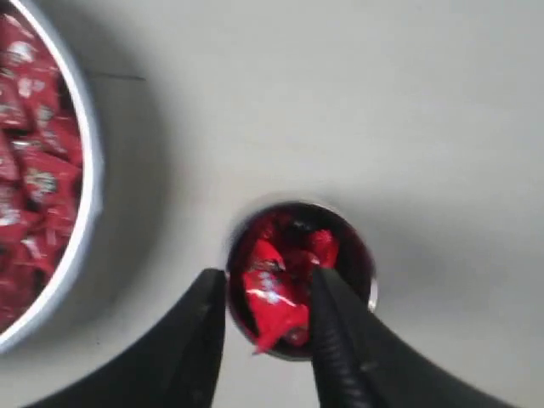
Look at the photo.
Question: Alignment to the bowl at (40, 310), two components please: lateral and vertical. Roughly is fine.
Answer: left by 114 millimeters; down by 60 millimeters

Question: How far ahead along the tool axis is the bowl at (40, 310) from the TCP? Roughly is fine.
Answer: 76 millimeters

